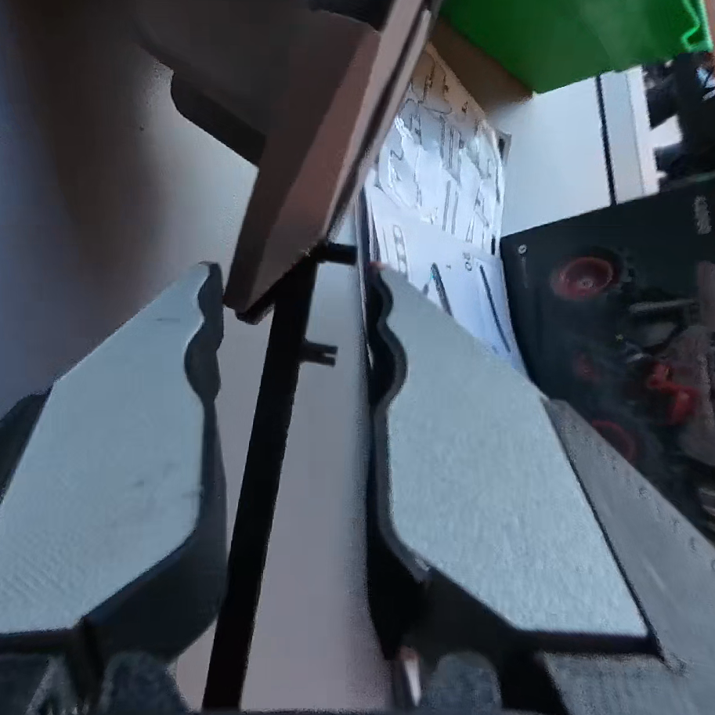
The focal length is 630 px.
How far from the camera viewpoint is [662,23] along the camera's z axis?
0.360 metres

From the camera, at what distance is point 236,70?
133 mm

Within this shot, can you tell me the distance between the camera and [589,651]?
0.066m

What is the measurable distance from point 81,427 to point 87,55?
13.2cm

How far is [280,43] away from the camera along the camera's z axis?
0.133 meters

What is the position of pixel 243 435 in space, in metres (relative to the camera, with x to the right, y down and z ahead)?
(-0.037, 0.024, 0.194)

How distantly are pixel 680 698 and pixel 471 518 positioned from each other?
25 mm

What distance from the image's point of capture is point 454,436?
90mm

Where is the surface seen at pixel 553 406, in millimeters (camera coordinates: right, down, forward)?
(28, 7, 97)

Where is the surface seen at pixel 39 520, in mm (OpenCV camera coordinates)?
(-38, 19, 72)

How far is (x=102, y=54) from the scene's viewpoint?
17.2cm

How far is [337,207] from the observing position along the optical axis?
0.506 ft

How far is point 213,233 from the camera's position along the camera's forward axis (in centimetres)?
19.6

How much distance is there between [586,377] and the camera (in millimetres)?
331
